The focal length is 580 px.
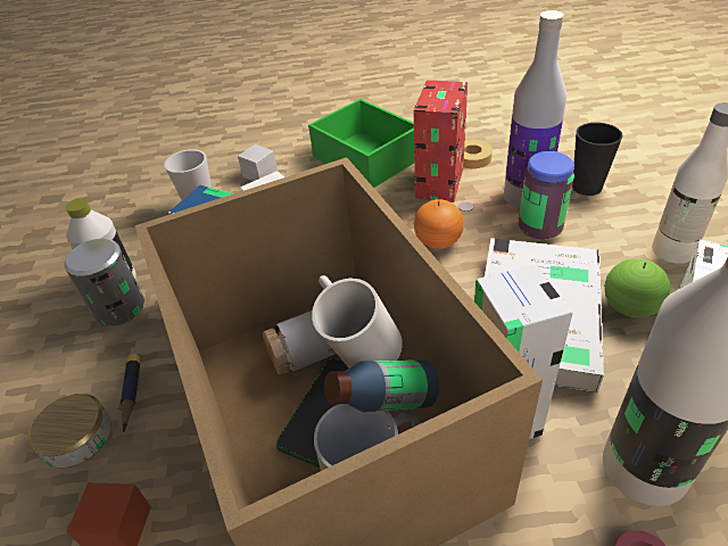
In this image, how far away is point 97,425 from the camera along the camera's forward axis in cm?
68.6

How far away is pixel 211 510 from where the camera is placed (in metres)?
0.635

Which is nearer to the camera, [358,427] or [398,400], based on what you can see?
[398,400]

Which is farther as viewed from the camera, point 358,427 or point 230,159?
point 230,159

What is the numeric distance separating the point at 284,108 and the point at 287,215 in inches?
25.36

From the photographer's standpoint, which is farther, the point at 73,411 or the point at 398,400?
the point at 73,411

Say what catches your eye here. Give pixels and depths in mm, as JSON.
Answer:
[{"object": "mug", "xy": [349, 316], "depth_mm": 613}, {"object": "bottle", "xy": [383, 386], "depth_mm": 540}, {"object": "cup", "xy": [191, 176], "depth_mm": 959}]

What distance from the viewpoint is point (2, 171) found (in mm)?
1186

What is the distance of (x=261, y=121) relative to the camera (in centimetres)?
125.7

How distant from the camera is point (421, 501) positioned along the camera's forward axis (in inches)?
19.83

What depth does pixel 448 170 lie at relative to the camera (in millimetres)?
956

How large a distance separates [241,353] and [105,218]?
0.289 meters

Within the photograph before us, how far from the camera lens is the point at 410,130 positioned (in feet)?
3.436

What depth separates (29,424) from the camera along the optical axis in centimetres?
73.3

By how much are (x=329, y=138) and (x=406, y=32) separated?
0.652 m

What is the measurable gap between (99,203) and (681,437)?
991 millimetres

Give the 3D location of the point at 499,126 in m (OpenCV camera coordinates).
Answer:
(0.271, -0.292, 1.166)

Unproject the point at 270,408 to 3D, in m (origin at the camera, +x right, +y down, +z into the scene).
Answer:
(-0.116, 0.168, 0.720)
